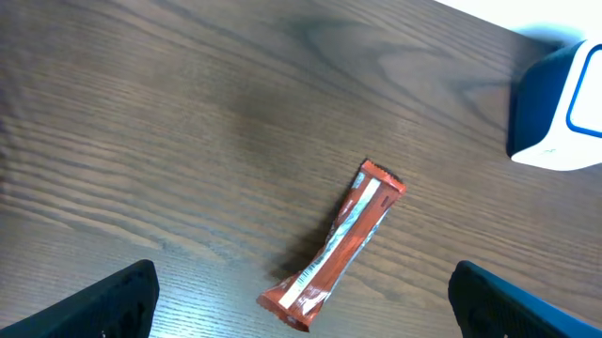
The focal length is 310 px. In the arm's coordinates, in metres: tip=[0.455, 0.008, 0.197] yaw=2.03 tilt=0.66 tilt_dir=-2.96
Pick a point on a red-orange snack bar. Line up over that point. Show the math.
Red-orange snack bar: at (293, 299)
Spot straight below the gripper: (257, 239)
Error right in the image ≈ 0.030 m
Error up in the image ≈ -0.048 m
Image right, in the arm's axes = (cos(yaw), sin(yaw)) = (cos(2.03), sin(2.03)) = (-0.443, 0.896)
Image up, in the arm's axes = (-sin(yaw), cos(yaw)) = (-0.896, -0.443)
Move = error right × image right + error up × image up = 0.030 × (-0.443, 0.896) + (-0.048) × (-0.896, -0.443) = (0.030, 0.048) m
Target = tip + move = (0.455, 0.008) + (0.030, 0.048) = (0.485, 0.056) m
Length of the move = √(0.030² + 0.048²) = 0.057 m
Already lined up (within 0.02 m)? 0.057 ≥ 0.02, so no
